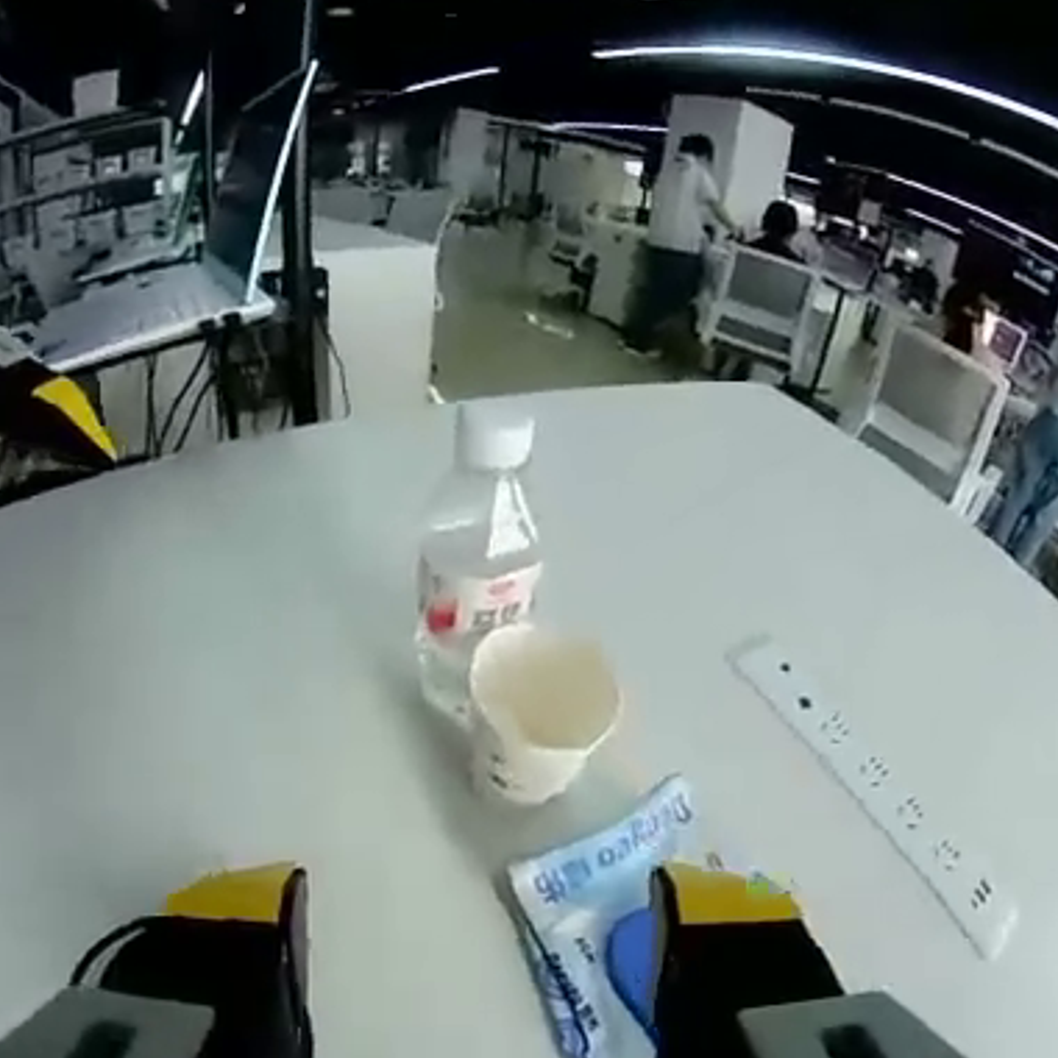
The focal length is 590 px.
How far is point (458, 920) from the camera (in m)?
0.243
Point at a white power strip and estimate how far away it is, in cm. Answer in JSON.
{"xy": [900, 814], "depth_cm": 28.4}
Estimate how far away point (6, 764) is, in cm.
26.8
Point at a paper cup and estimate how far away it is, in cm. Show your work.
Pixel: (541, 689)
Edge pixels: (545, 633), (545, 800)
Apparent size = 800 - 633 = 167 px
Actual size ≈ 7.9 cm
Depth = focal length * actual size / apparent size = 590 * 7.9 / 167 = 27.9 cm
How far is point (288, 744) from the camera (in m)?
0.309
